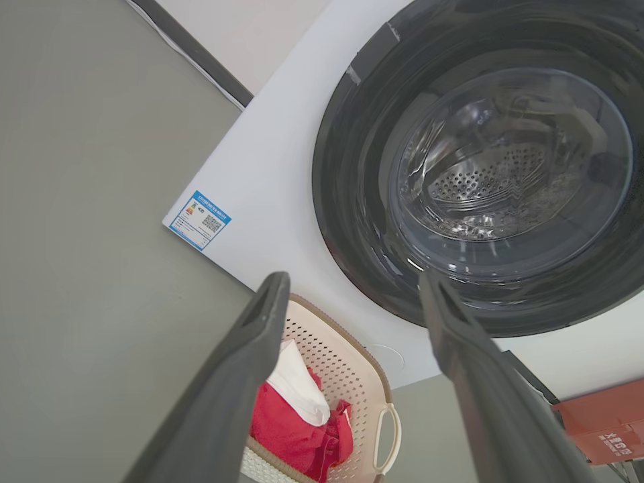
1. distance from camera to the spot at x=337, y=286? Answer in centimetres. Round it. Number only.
58
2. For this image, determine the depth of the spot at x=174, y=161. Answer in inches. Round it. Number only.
28
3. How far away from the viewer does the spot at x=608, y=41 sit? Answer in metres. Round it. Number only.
0.27
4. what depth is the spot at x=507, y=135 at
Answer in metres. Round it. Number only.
0.39
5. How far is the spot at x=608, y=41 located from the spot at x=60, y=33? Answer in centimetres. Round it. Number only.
94
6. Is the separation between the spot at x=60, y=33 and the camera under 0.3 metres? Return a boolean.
False
